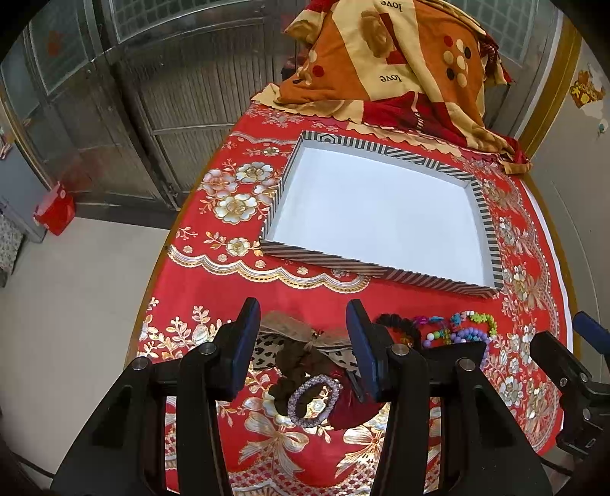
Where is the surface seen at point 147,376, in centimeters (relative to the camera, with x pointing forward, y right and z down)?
(6.0, -5.3, 4.4)

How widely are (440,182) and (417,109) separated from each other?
24.7 cm

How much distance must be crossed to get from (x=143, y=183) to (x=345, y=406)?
4.712 ft

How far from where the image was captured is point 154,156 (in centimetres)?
98.9

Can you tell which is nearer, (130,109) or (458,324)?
(458,324)

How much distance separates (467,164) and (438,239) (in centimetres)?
27.4

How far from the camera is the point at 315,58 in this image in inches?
16.78

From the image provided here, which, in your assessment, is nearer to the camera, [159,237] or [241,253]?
[241,253]

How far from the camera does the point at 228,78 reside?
2.112 ft

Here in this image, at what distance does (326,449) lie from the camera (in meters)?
0.18

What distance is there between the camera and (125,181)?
1.09m

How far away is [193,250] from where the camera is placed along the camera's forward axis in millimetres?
287

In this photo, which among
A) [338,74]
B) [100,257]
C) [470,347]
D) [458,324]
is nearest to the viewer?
[470,347]

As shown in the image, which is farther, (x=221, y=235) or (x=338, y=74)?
(x=338, y=74)

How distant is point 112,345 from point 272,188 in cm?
135.4

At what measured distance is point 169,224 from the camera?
4.262 ft

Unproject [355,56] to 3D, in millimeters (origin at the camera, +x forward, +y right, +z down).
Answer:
(410, 127, -459)

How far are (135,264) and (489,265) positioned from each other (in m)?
1.59

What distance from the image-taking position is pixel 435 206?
336 mm

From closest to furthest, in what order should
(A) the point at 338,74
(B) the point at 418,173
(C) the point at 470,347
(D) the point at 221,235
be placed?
1. (C) the point at 470,347
2. (D) the point at 221,235
3. (B) the point at 418,173
4. (A) the point at 338,74

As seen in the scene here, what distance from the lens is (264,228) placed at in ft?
0.86

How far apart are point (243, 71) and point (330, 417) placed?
0.91 m

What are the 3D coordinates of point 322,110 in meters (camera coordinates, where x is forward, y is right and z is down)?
(0.454, 0.046, -0.307)
